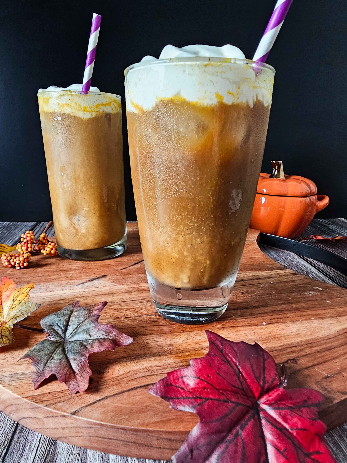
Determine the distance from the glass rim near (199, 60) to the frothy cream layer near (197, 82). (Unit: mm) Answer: Somewhere around 11 millimetres.
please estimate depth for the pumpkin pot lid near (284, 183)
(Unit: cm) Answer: 53.4 centimetres.
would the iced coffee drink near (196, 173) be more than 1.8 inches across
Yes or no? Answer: yes
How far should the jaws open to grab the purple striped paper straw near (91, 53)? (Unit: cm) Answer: I'd say 0.6 centimetres.
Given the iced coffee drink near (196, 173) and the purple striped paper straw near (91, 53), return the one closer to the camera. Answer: Pretty sure it's the iced coffee drink.
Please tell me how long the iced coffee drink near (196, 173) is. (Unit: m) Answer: I'd guess 0.156 metres.
